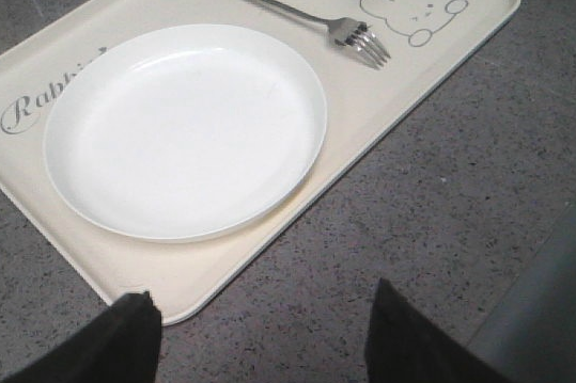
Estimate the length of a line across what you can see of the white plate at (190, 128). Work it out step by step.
Physical size ≈ 18.2 cm
Edges: (45, 132), (324, 132)
Size in pixels = 324 - 45 = 279 px
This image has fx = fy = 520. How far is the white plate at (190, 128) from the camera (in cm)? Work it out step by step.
Distance = focal length · physical size / size in pixels = 520 · 18.2 / 279 = 33.9 cm
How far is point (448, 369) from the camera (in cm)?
8.4
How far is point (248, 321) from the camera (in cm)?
28.5
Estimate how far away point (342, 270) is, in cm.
29.6
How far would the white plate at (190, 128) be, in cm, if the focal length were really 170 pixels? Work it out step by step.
Distance = focal length · physical size / size in pixels = 170 · 18.2 / 279 = 11.1 cm
